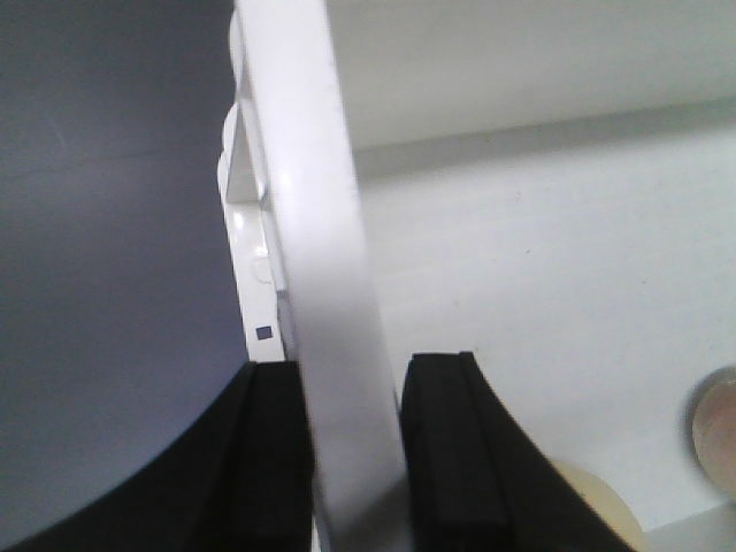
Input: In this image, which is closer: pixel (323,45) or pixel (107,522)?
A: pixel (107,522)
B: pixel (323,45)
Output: A
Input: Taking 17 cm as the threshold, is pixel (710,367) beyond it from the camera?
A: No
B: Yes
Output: B
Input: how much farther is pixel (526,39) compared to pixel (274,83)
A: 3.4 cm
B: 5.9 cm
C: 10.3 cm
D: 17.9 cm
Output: C
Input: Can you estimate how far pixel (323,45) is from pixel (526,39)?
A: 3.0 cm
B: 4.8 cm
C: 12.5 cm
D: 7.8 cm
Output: C
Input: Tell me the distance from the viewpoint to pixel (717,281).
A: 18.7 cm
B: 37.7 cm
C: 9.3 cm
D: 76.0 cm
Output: B
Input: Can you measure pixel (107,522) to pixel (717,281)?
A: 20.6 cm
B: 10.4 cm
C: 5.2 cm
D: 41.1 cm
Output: D
